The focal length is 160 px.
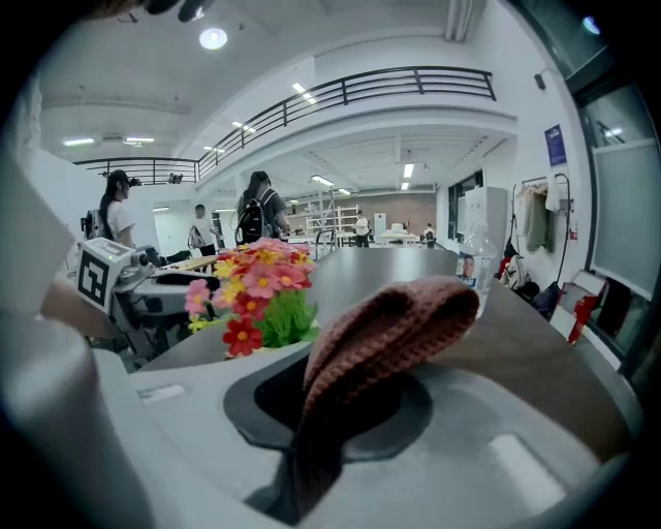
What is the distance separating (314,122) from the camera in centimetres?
202.4

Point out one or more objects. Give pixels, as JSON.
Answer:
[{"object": "brown knitted cloth", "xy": [392, 332]}]

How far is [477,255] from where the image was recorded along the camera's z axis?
21.9 cm

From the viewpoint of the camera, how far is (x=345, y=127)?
6.462 ft

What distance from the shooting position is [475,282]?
230 mm

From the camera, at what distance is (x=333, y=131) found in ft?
6.745
